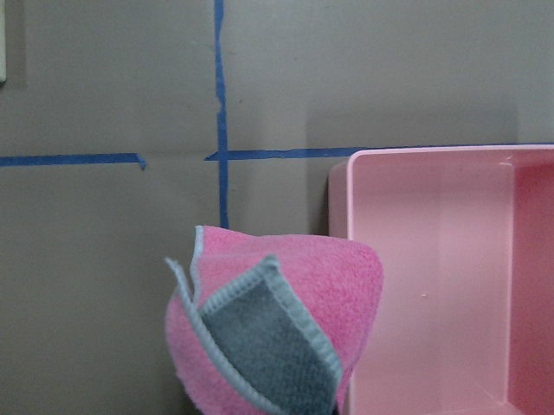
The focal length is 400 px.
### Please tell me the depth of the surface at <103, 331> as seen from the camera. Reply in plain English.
The surface at <103, 331> sits about 17.0 inches away.

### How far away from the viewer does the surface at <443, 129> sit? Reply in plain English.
The depth is 18.3 inches.

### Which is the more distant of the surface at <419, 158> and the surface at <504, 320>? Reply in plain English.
The surface at <504, 320> is farther.

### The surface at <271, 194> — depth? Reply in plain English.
I'd say 17.5 inches.

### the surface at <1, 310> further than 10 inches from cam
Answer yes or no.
Yes

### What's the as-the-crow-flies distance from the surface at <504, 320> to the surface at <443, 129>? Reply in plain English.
Around 9.7 inches, point to point.

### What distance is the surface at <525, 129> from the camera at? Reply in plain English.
I'd estimate 18.8 inches.

